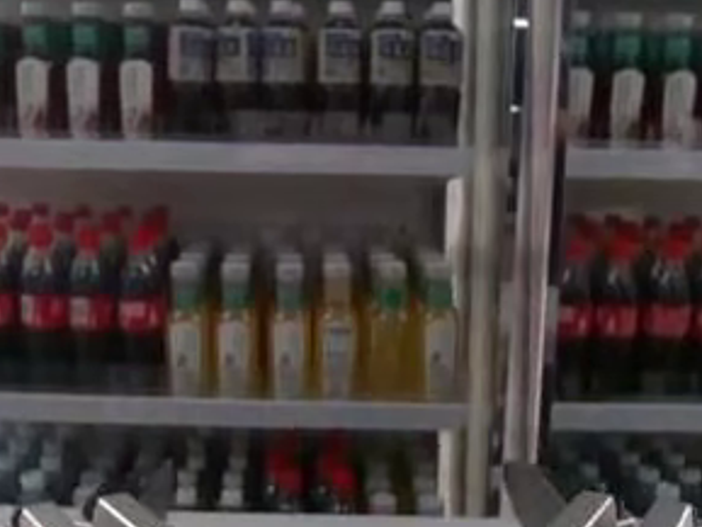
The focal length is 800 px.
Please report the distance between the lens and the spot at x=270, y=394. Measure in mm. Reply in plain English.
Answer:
The estimated depth of the spot at x=270, y=394 from the camera is 1156 mm.
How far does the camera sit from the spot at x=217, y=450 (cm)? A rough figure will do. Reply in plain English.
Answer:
In this image, the depth of the spot at x=217, y=450 is roughly 134 cm.
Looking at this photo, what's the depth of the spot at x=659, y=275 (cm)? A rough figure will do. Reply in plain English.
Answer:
The estimated depth of the spot at x=659, y=275 from the camera is 119 cm.
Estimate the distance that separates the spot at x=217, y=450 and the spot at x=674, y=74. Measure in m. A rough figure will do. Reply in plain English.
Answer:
The real-world distance between the spot at x=217, y=450 and the spot at x=674, y=74 is approximately 0.92 m.
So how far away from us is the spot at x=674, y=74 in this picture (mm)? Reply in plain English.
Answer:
In this image, the depth of the spot at x=674, y=74 is roughly 1187 mm.
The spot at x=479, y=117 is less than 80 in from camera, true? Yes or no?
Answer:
Yes
